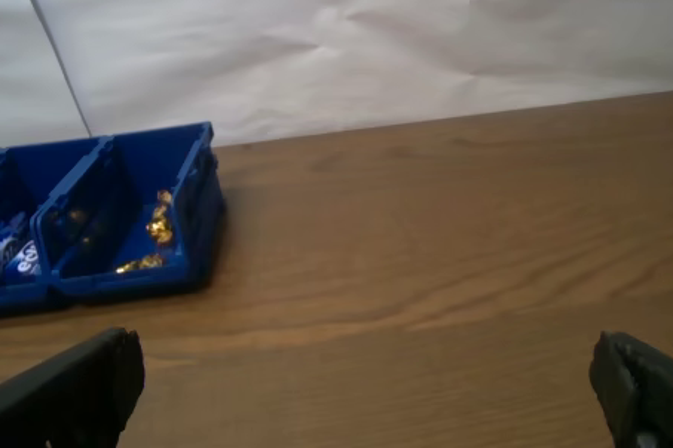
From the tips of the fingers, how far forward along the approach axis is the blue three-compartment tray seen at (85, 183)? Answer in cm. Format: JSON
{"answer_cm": 27.3}
